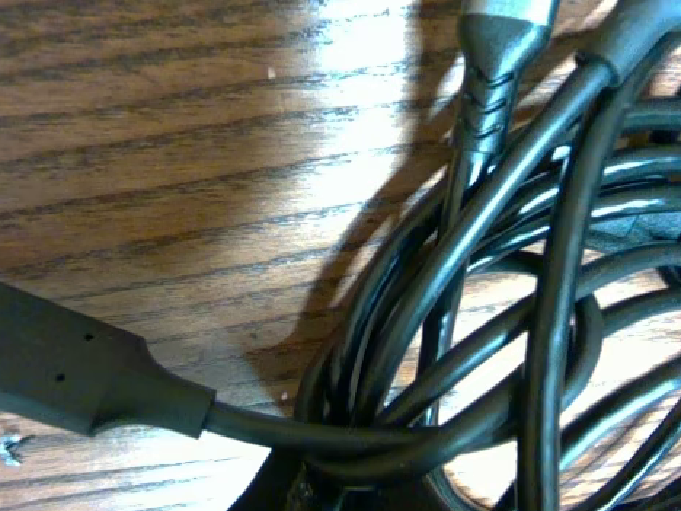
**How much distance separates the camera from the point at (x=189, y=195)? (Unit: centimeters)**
7.1 centimeters

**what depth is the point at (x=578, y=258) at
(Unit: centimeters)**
6.1 centimeters

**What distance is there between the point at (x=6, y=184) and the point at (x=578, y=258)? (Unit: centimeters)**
7.8 centimeters

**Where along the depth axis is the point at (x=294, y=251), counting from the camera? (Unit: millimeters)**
79 millimeters

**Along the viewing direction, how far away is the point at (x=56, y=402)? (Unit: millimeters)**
61 millimeters

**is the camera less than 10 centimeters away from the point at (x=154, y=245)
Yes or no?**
Yes

